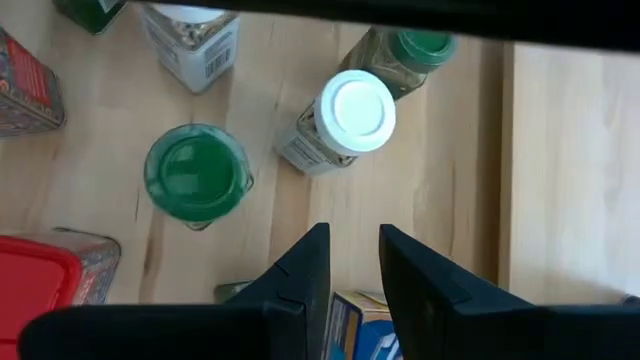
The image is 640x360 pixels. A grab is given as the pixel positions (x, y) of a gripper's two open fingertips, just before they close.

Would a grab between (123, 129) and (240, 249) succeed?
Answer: Yes

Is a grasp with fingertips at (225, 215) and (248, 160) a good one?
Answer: No

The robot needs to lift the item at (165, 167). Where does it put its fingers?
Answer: [[132, 198], [261, 159]]

